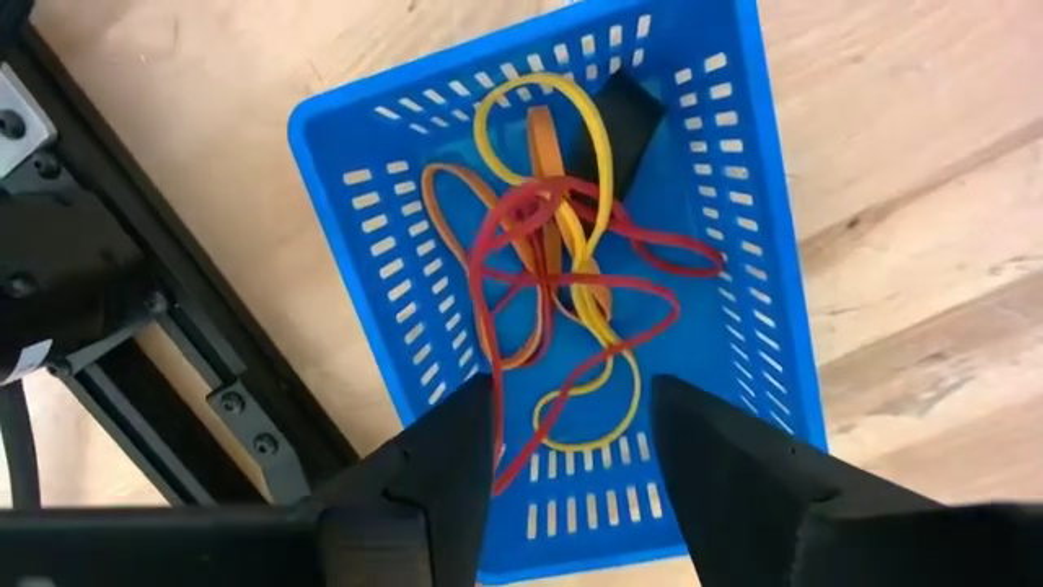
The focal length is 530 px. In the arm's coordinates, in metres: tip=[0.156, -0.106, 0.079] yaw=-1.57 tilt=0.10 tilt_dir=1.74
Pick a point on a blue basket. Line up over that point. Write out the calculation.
Blue basket: at (652, 339)
Going straight down, the gripper lands at: (578, 278)
Error right in the image ≈ 0.028 m
Error up in the image ≈ -0.027 m
Image right, in the arm's axes = (cos(yaw), sin(yaw)) = (cos(-1.57), sin(-1.57)) = (0.001, -1.000)
Image up, in the arm's axes = (-sin(yaw), cos(yaw)) = (1.000, 0.001)
Move = error right * image right + error up * image up = 0.028 * (0.001, -1.000) + (-0.027) * (1.000, 0.001) = (-0.027, -0.028) m
Target = tip + move = (0.156, -0.106) + (-0.027, -0.028) = (0.129, -0.134) m
Distance to move = sqrt((-0.027)^2 + (-0.028)^2) = 0.039 m
Lined up already (within 0.02 m)? 0.039 >= 0.02, so no
